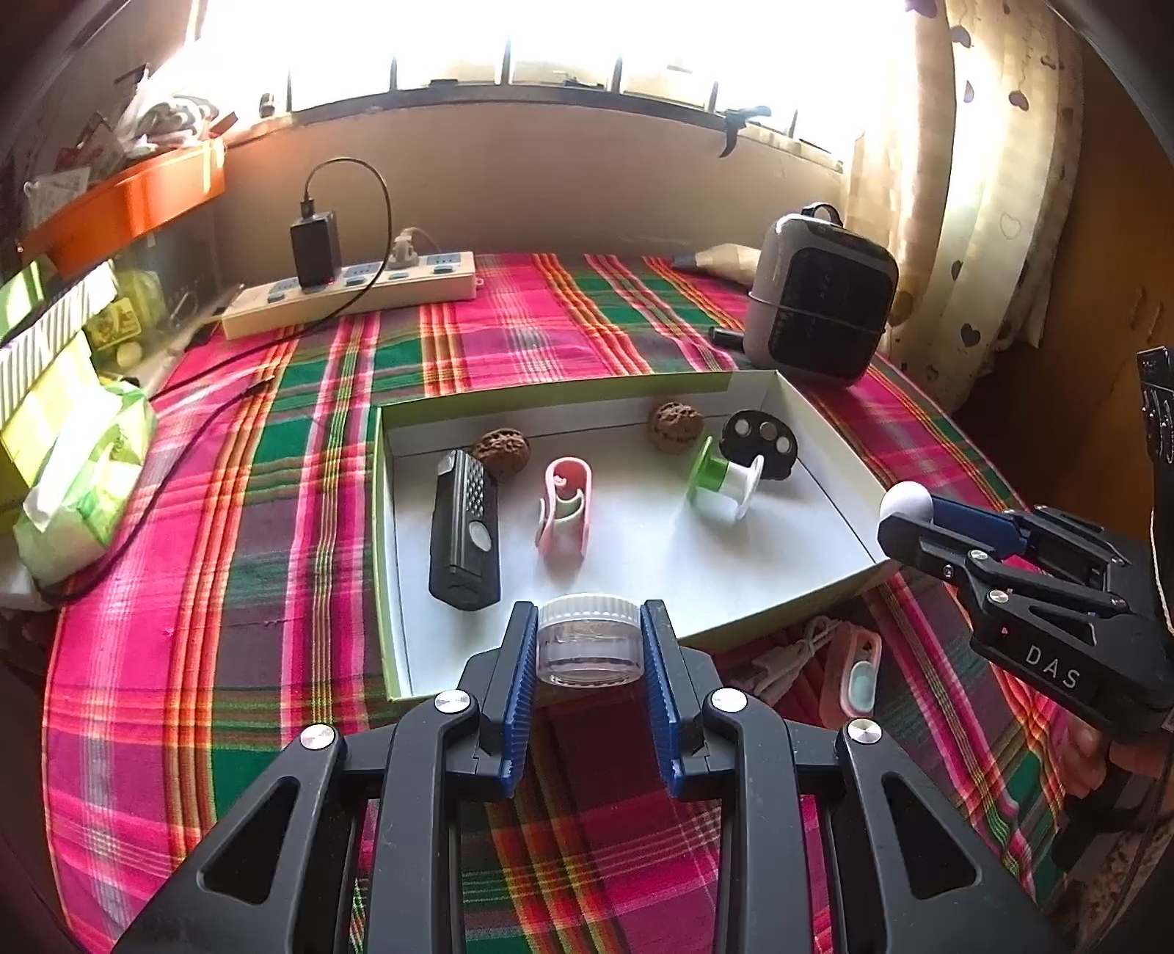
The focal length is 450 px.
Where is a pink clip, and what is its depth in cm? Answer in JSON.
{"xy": [569, 475], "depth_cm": 21.2}
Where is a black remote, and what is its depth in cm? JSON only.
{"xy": [462, 561], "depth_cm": 15.9}
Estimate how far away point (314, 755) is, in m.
0.056
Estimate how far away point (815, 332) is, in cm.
29.5
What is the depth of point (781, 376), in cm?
26.3
